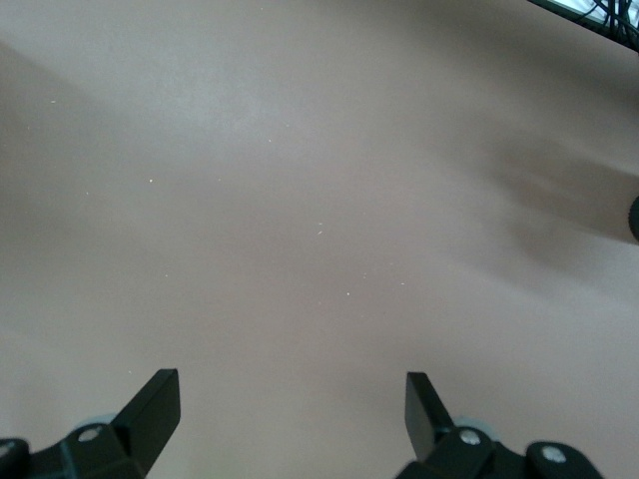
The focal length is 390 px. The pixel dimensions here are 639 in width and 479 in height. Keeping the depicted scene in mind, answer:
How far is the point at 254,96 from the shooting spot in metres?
0.57

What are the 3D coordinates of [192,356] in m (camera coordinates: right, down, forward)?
(-0.205, 0.183, 0.608)

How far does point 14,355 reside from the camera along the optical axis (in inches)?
24.26

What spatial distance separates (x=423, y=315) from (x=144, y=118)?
0.52 m

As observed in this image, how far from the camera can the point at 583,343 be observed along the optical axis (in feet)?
1.93

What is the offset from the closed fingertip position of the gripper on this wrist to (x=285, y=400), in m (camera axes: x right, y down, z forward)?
(-0.048, 0.193, 0.445)

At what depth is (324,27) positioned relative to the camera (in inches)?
22.08

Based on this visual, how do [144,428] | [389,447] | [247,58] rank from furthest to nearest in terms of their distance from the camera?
[389,447] → [247,58] → [144,428]

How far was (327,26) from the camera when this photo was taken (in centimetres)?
56.0

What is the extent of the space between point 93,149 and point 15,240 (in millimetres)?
193

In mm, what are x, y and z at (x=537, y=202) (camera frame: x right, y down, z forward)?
(321, -58, 572)

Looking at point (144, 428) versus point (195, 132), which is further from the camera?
point (195, 132)

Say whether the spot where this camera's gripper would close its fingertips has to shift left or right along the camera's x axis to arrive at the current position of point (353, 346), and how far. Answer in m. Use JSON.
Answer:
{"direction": "right", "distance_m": 0.060}

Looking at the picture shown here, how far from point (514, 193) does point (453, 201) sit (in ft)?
0.30

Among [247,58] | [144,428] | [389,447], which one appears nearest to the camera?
[144,428]

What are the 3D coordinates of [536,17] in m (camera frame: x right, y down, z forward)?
(0.309, -0.322, 0.550)

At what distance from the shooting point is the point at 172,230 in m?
0.59

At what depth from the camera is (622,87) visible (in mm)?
554

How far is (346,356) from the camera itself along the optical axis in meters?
0.60

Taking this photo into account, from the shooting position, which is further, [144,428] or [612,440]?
[612,440]

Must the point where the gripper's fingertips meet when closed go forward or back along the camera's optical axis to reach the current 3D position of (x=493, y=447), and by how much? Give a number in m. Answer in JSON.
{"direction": "back", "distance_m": 0.062}

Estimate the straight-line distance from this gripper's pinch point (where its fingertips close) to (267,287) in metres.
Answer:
0.44

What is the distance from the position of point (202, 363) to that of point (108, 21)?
21.19 inches

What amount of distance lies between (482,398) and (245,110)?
0.57m

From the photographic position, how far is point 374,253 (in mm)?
586

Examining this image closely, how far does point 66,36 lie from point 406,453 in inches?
32.58
